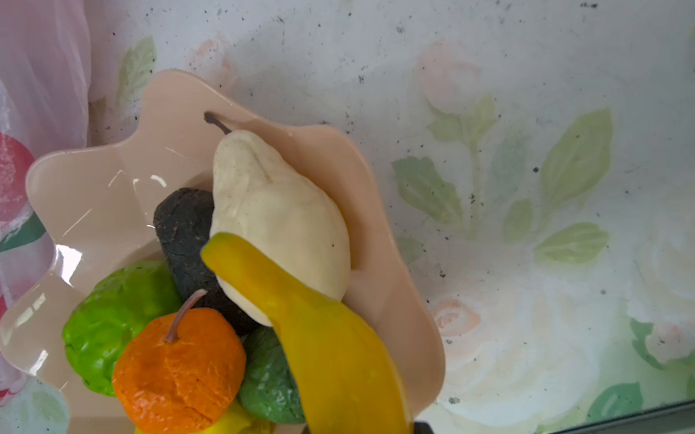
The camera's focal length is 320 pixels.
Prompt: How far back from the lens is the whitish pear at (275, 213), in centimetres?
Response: 13.2 cm

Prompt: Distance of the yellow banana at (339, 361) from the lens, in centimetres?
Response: 7.6 cm

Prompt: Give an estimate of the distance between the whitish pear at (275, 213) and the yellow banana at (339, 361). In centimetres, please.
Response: 7.1 cm

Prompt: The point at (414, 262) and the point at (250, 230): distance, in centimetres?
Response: 10.8 cm

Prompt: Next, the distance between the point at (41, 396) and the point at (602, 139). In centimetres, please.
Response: 46.1 cm

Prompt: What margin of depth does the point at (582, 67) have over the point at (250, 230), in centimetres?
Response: 4.8 cm

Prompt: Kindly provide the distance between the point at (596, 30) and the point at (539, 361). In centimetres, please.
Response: 17.6 cm

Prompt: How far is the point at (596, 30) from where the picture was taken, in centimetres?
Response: 18.0 cm

